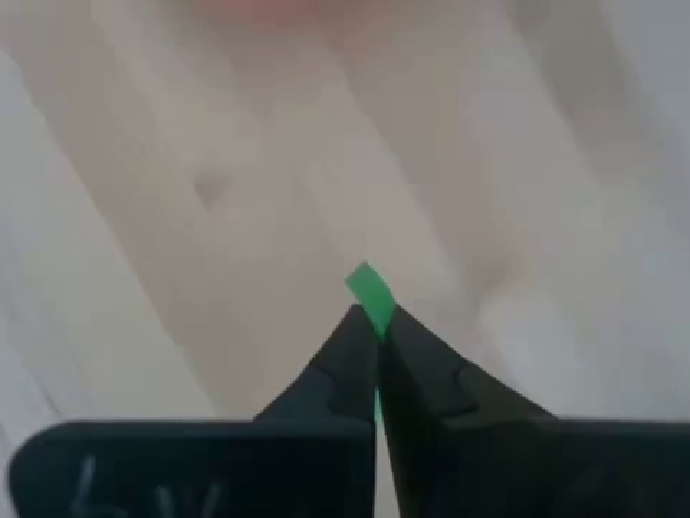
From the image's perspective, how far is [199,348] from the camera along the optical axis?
0.228 meters

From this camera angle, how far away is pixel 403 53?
24.4 centimetres

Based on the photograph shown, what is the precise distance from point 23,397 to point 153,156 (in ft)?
0.436

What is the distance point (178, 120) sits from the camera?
0.227 metres

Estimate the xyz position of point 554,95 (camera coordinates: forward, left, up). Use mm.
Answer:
(257, -113, 88)

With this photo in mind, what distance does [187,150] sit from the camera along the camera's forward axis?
0.747 feet

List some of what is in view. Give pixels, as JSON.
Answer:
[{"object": "green rubber band", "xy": [367, 294]}]

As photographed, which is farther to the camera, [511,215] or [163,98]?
[511,215]

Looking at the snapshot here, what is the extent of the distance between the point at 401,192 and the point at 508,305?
8.3 centimetres

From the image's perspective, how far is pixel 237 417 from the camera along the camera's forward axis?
0.231 meters

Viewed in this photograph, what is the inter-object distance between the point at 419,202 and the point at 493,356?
91 mm

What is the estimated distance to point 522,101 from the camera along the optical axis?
0.254m

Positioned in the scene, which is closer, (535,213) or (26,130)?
(26,130)

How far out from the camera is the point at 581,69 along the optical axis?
0.260 metres

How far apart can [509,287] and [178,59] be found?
0.207 meters

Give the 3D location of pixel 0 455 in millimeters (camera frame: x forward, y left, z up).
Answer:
(214, 166, -95)

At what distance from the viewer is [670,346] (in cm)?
26.8
